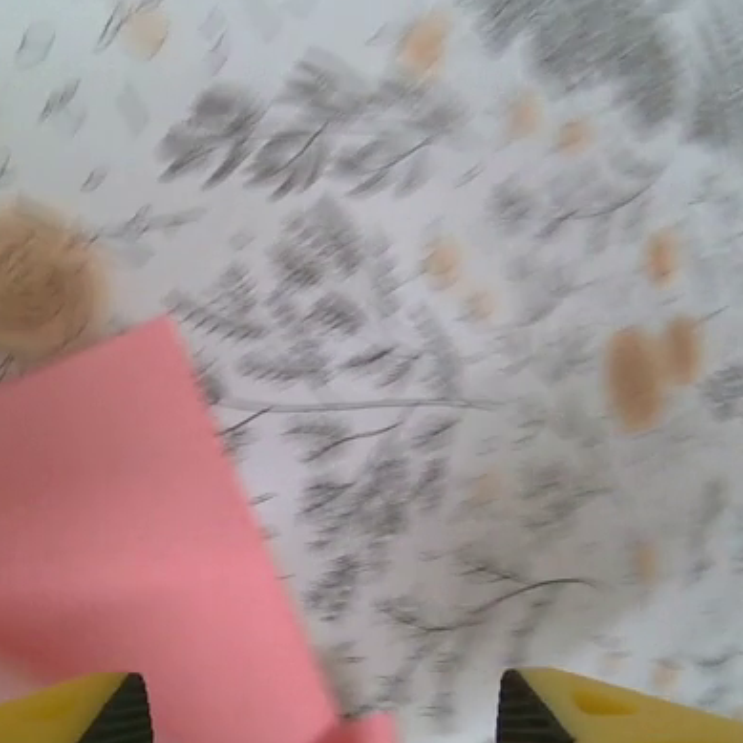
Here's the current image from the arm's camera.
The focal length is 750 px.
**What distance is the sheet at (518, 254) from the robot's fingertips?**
18.3 cm

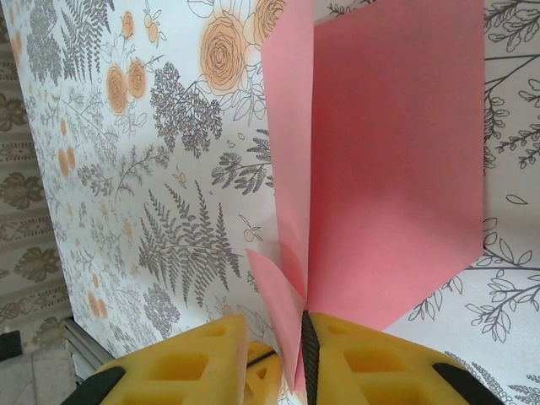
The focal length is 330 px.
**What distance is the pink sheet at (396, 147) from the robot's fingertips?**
8.0 cm

